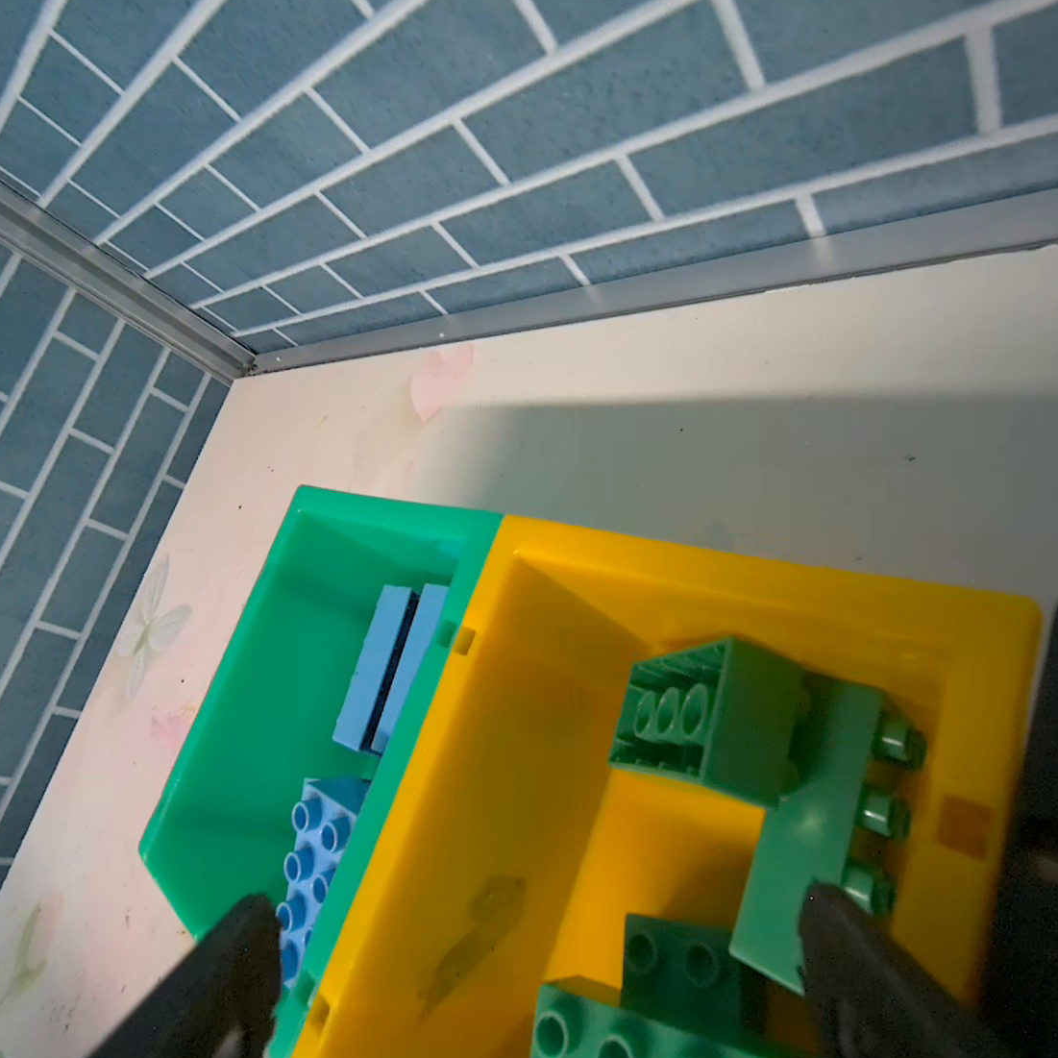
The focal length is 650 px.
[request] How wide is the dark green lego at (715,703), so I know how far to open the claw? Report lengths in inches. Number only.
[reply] 1.7
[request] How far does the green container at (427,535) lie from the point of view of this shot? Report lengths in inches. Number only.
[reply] 8.0
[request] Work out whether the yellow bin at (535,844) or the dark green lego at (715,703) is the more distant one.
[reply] yellow bin
